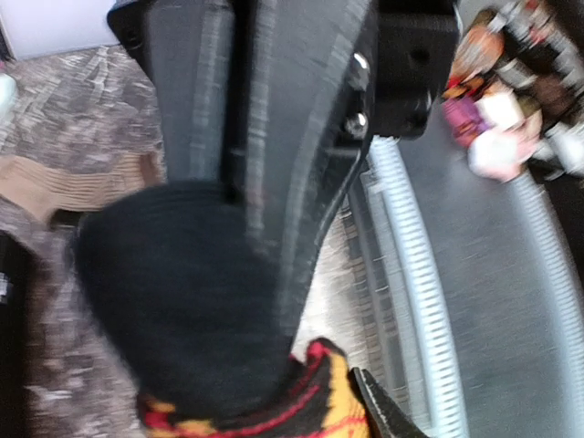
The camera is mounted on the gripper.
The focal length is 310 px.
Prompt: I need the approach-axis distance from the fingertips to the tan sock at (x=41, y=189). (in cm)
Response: 26.7

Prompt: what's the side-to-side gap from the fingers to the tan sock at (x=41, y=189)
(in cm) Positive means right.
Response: -34.2

